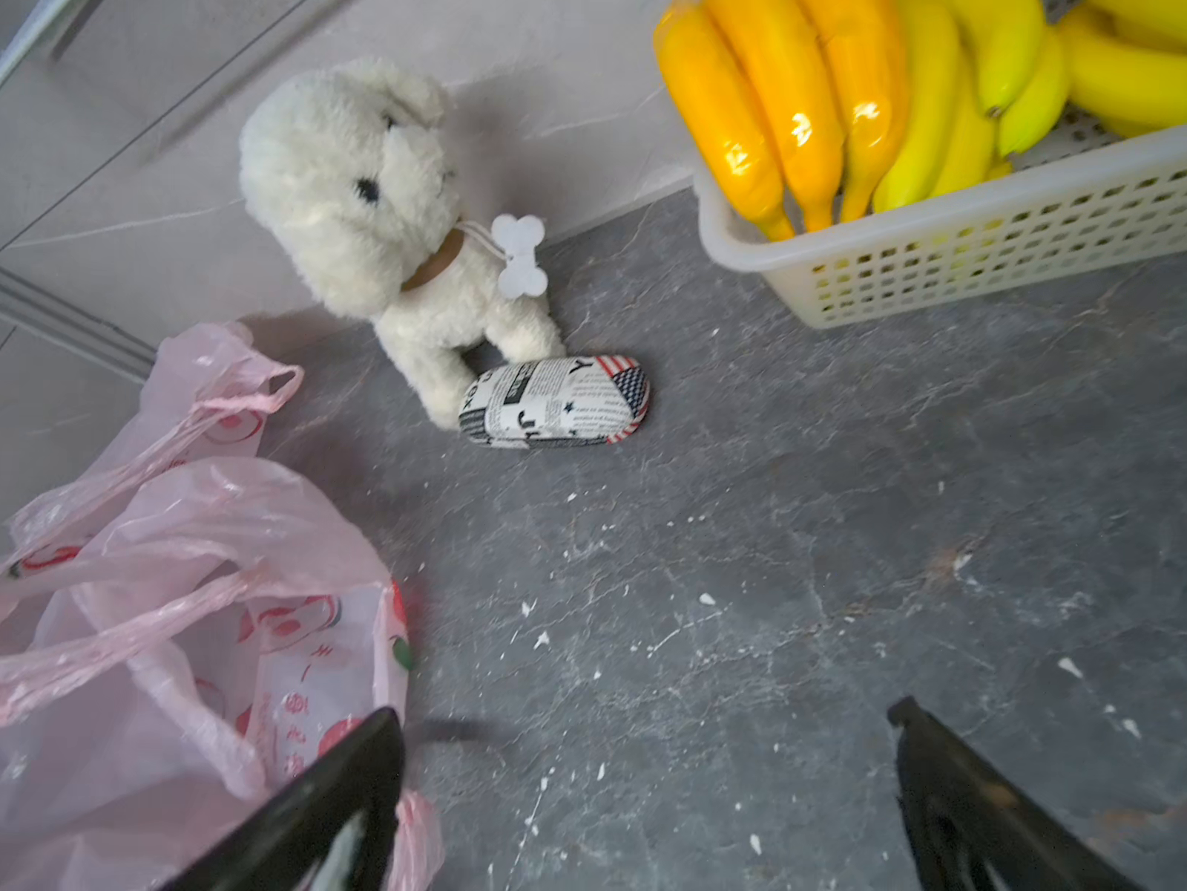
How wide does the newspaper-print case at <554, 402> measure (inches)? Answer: Around 2.5 inches
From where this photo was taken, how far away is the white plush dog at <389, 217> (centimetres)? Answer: Around 28.4 centimetres
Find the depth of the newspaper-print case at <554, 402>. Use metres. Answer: Around 0.342 metres
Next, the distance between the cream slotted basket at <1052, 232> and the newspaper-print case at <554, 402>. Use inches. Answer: Around 11.2 inches
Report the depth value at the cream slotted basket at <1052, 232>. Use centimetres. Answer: Around 22.7 centimetres
